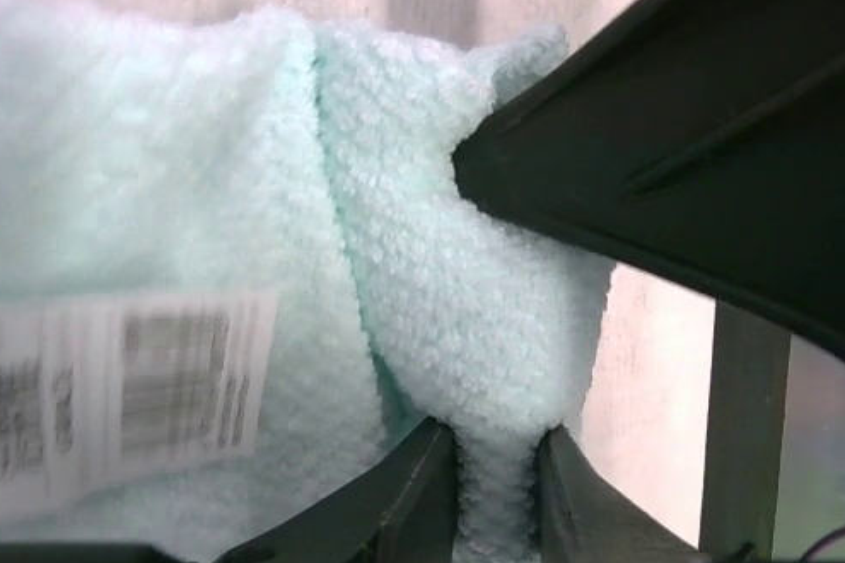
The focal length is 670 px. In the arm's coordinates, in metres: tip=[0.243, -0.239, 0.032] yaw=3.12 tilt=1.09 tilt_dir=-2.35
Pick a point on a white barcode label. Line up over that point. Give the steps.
White barcode label: at (101, 391)
Where the gripper would land: (494, 432)
Gap right in the image ≈ -0.070 m
Gap up in the image ≈ 0.019 m
Image right, in the arm's axes = (cos(yaw), sin(yaw)) = (cos(3.12), sin(3.12)) = (-1.000, 0.022)
Image up, in the arm's axes = (-sin(yaw), cos(yaw)) = (-0.022, -1.000)
Move = gap right × image right + gap up × image up = -0.070 × (-1.000, 0.022) + 0.019 × (-0.022, -1.000) = (0.070, -0.021) m
Target = tip + move = (0.243, -0.239) + (0.070, -0.021) = (0.313, -0.260) m
Length of the move = √(0.070² + (-0.021)²) = 0.073 m
Lined up already (within 0.02 m)? 0.073 ≥ 0.02, so no
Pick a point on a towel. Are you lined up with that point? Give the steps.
Towel: at (265, 150)
Where the gripper would land: (494, 432)
Gap right in the image ≈ -0.040 m
Gap up in the image ≈ 0.058 m
Image right, in the arm's axes = (cos(yaw), sin(yaw)) = (cos(3.12), sin(3.12)) = (-1.000, 0.022)
Image up, in the arm's axes = (-sin(yaw), cos(yaw)) = (-0.022, -1.000)
Move = gap right × image right + gap up × image up = -0.040 × (-1.000, 0.022) + 0.058 × (-0.022, -1.000) = (0.039, -0.059) m
Target = tip + move = (0.243, -0.239) + (0.039, -0.059) = (0.282, -0.298) m
Length of the move = √(0.039² + (-0.059)²) = 0.071 m
Lined up (within 0.02 m)? 0.071 ≥ 0.02, so no
